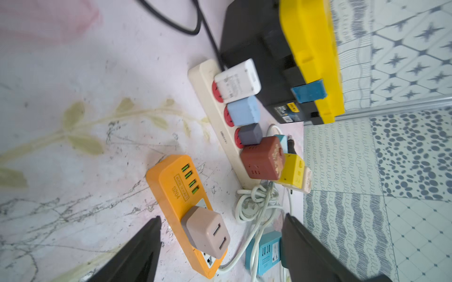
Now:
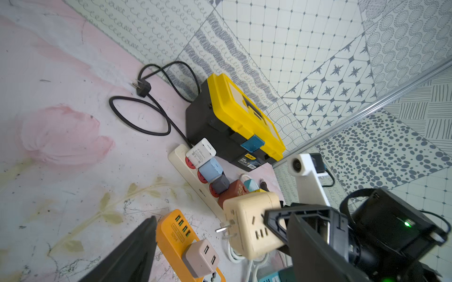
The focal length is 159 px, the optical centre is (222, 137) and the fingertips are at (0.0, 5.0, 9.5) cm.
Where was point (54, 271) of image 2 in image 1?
out of view
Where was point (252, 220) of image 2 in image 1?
out of view
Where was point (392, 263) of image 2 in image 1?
out of view
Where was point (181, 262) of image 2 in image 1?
[180, 226]
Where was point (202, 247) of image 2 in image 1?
[211, 225]
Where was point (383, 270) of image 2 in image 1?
out of view
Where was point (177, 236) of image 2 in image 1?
[179, 192]
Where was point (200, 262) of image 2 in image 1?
[205, 241]
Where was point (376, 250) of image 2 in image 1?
out of view
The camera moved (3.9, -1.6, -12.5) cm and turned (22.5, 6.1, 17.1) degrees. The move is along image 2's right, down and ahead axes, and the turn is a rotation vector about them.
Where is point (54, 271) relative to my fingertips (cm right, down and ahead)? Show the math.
Match in image 1: out of view, so can't triangulate
Depth by eye: about 17.5 cm
Right of the camera: about -18.6 cm
Down from the camera: about 13.9 cm
From the fingertips = (right, down, depth) - fingertips = (-18.6, 13.9, 17.5) - (0.0, 5.0, 9.5) = (-18.6, 8.9, 8.0) cm
If I closed now, would that point be between the fingertips? no
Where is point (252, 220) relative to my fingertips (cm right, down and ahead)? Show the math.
Match in image 1: out of view, so can't triangulate
Depth by eye: about 17.7 cm
Right of the camera: about 3.3 cm
Down from the camera: about 8.7 cm
From the fingertips = (right, down, depth) - fingertips = (3.3, 8.7, 17.7) - (0.0, 5.0, 9.5) = (3.3, 3.7, 8.2) cm
If I closed now, would that point be between the fingertips? no
